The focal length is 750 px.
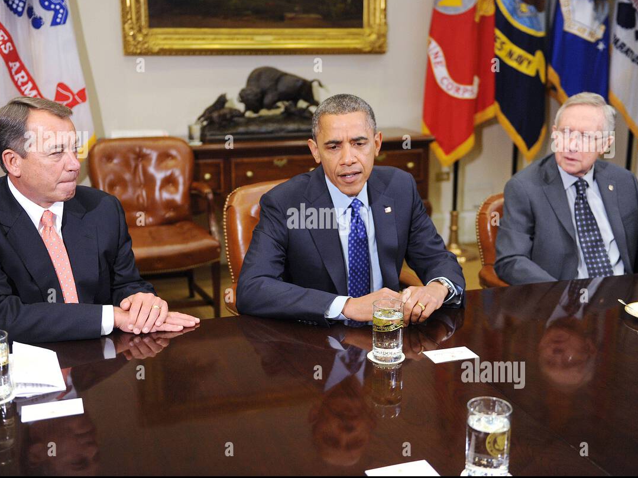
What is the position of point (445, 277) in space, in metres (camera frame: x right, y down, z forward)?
(0.37, 0.12, 2.22)

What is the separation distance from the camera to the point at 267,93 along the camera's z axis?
4.91 meters

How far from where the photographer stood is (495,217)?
118 inches

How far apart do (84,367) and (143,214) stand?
9.10 feet

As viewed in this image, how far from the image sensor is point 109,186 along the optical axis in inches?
172

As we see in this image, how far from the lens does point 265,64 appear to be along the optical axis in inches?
205

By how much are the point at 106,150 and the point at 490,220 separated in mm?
2404

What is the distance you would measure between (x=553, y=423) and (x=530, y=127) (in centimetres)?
439

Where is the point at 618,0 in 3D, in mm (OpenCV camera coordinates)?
(2180, -1737, 5501)

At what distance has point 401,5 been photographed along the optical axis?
5441 mm

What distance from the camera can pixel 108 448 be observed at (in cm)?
136

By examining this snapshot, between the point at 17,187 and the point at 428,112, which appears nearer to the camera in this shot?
the point at 17,187

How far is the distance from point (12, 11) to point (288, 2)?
176cm

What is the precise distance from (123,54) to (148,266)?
1.66 m

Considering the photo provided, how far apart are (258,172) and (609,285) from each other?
9.12ft

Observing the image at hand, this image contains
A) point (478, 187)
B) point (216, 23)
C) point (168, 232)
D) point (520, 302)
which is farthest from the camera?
point (478, 187)

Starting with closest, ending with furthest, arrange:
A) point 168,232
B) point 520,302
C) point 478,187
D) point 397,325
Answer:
point 397,325
point 520,302
point 168,232
point 478,187

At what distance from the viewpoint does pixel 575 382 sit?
165cm

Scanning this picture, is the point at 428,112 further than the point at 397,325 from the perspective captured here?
Yes

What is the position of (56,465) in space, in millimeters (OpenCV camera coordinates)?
(-453, 391, 1297)

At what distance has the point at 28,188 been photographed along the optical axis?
7.24 feet

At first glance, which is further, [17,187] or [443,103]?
[443,103]

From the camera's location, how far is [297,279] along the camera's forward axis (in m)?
2.50
